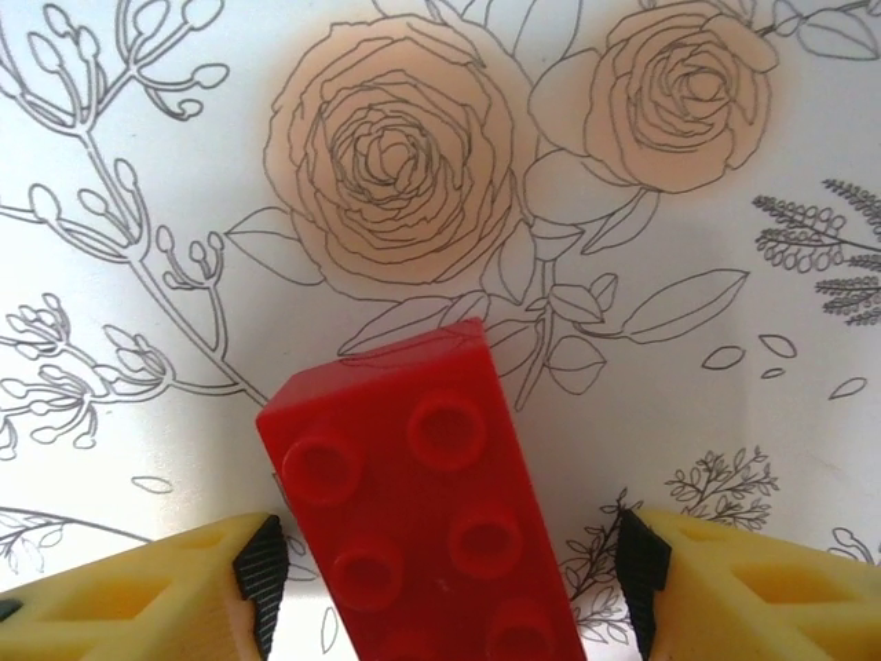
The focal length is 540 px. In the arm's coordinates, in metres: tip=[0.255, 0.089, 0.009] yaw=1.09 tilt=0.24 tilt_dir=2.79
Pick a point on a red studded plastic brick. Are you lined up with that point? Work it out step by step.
Red studded plastic brick: at (390, 441)
Going straight down, the gripper lands at: (451, 535)
Gap right in the picture: about -0.006 m
Gap up in the picture: about 0.027 m
Picture right, in the arm's axes = (cos(yaw), sin(yaw)) = (cos(1.09), sin(1.09)) = (0.462, 0.887)
Picture up, in the arm's axes = (-sin(yaw), cos(yaw)) = (-0.887, 0.462)
Move = gap right * picture right + gap up * picture up = -0.006 * (0.462, 0.887) + 0.027 * (-0.887, 0.462) = (-0.027, 0.007) m
New position = tip + move = (0.255, 0.089) + (-0.027, 0.007) = (0.228, 0.096) m
Distance to move = sqrt((-0.027)^2 + 0.007^2) = 0.028 m
Lined up (within 0.02 m)? 0.028 >= 0.02, so no
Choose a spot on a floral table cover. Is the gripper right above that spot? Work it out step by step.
Floral table cover: at (255, 192)
Going straight down, the gripper lands at: (451, 535)
Gap right in the picture: about -0.028 m
Gap up in the picture: about 0.059 m
Picture right, in the arm's axes = (cos(yaw), sin(yaw)) = (cos(1.09), sin(1.09)) = (0.462, 0.887)
Picture up, in the arm's axes = (-sin(yaw), cos(yaw)) = (-0.887, 0.462)
Move = gap right * picture right + gap up * picture up = -0.028 * (0.462, 0.887) + 0.059 * (-0.887, 0.462) = (-0.065, 0.002) m
New position = tip + move = (0.255, 0.089) + (-0.065, 0.002) = (0.190, 0.091) m
Distance to move = sqrt((-0.065)^2 + 0.002^2) = 0.065 m
Lined up (within 0.02 m)? 0.065 >= 0.02, so no
